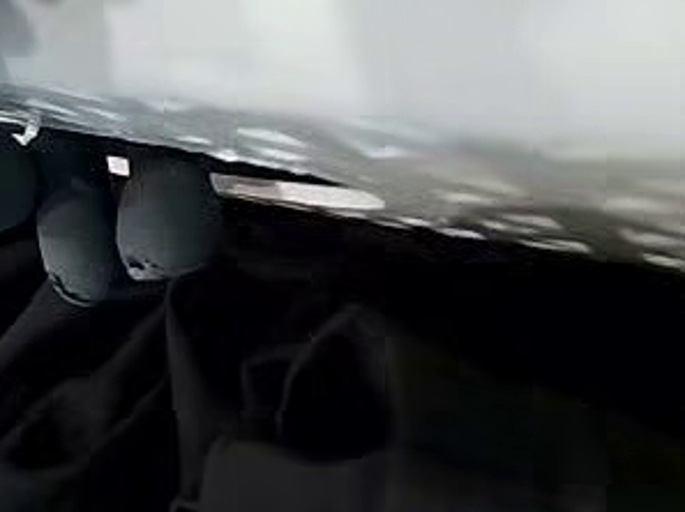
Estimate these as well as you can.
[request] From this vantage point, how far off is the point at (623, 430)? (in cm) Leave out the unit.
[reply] 7.7
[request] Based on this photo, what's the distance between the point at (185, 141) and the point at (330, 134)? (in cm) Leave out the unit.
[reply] 2.9
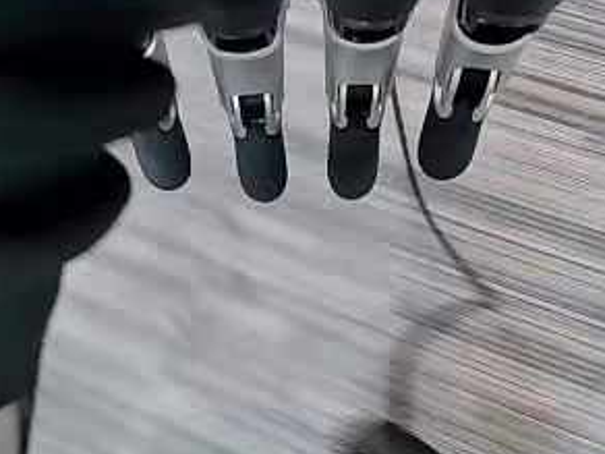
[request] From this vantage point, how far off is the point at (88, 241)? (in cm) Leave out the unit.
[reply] 6.4
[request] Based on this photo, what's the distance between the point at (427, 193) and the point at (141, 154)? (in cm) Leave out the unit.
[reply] 49.3
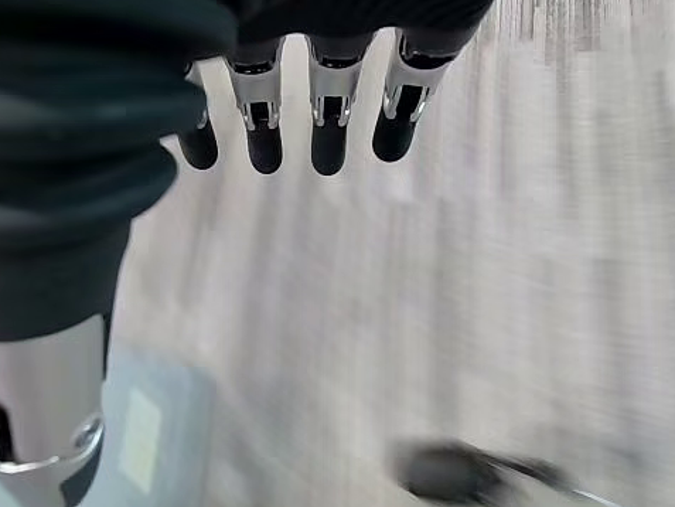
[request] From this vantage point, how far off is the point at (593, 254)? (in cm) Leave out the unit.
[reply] 66.4
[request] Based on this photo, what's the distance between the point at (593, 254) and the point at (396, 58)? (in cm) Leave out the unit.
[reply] 63.1
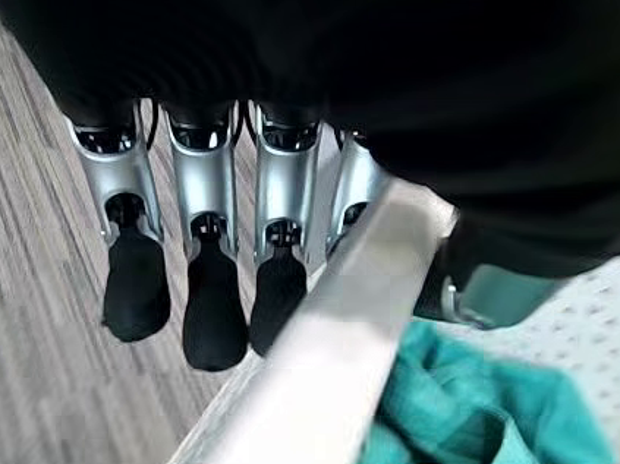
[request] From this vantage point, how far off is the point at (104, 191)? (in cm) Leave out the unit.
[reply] 12.8
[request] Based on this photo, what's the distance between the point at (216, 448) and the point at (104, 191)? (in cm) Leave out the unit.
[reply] 9.0
